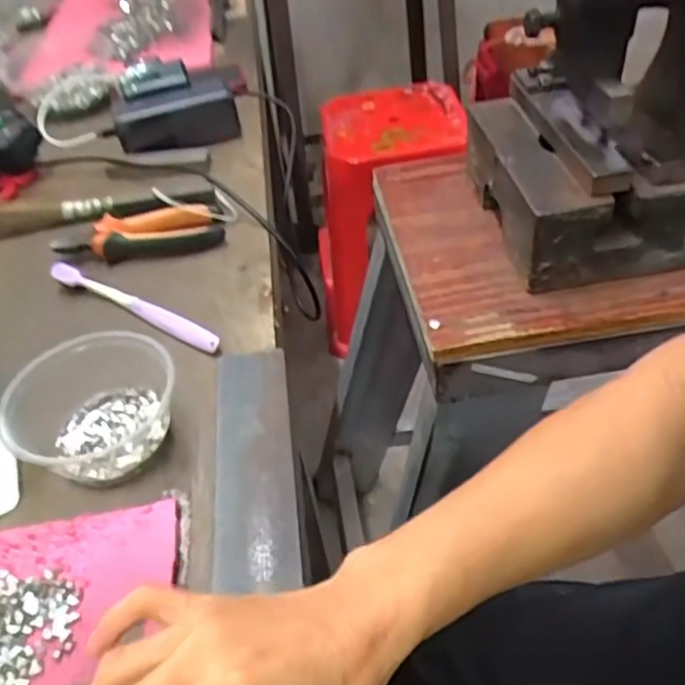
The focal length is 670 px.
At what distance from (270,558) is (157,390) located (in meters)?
0.148

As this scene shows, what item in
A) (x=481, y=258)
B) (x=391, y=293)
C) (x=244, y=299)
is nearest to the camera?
(x=244, y=299)

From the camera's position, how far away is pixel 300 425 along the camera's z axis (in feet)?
4.280

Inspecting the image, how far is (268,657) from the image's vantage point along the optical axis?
26.0 cm

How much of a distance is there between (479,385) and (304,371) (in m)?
0.916

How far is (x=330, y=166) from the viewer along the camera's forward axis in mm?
1320

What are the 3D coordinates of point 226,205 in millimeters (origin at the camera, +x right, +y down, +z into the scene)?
(-111, -131, 642)

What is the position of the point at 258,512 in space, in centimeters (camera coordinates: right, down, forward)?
(-4.9, 9.9, 39.3)

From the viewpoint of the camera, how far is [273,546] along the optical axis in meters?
0.378

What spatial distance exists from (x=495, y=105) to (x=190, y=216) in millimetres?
310

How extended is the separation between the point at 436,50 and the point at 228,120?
1.307 m

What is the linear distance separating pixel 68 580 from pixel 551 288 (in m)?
0.419

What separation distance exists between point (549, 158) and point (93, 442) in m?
0.430

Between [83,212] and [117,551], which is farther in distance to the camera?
[83,212]

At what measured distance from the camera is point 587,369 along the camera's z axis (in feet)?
1.874

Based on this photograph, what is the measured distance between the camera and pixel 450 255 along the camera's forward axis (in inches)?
24.43

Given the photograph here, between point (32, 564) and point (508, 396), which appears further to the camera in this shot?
point (508, 396)

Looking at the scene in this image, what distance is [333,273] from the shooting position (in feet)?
4.790

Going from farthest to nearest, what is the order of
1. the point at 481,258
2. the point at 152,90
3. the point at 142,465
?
the point at 152,90
the point at 481,258
the point at 142,465

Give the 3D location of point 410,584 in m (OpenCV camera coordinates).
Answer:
(0.030, 0.106, 0.294)

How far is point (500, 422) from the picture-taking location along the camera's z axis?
1.977ft

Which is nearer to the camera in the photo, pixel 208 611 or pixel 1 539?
pixel 208 611

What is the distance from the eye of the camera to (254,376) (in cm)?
47.2
